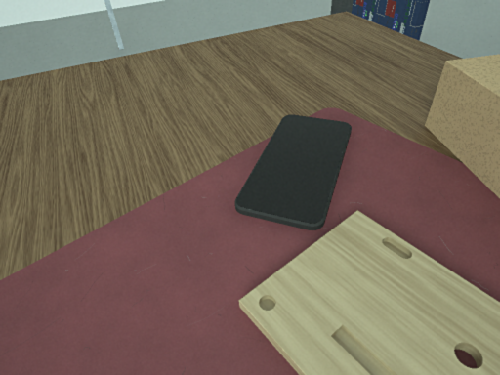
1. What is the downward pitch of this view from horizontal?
42°
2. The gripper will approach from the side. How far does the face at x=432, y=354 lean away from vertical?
90°
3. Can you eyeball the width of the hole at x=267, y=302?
0.011 metres
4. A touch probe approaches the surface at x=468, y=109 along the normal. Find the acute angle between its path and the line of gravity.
90°
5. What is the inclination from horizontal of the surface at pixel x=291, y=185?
0°
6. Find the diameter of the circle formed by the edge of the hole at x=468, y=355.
0.014 metres
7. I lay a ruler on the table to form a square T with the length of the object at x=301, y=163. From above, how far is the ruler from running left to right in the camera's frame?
24°
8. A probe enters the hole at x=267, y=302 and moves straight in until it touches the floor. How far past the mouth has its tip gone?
0.005 metres
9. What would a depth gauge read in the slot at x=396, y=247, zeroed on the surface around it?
0.005 metres
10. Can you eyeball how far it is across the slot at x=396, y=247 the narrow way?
0.010 metres
